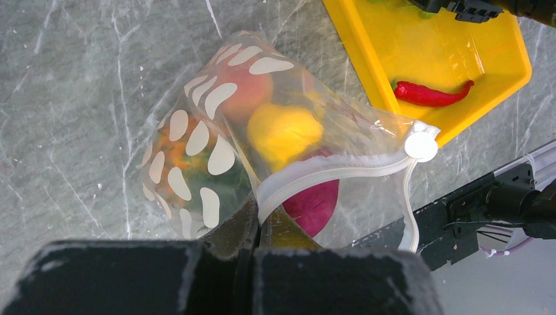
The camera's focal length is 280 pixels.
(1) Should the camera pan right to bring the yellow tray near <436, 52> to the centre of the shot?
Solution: Yes.
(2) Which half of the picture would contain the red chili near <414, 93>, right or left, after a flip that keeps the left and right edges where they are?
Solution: Right.
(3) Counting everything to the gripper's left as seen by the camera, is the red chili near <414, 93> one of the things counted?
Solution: No.
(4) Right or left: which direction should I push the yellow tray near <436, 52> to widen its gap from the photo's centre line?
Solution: Right.
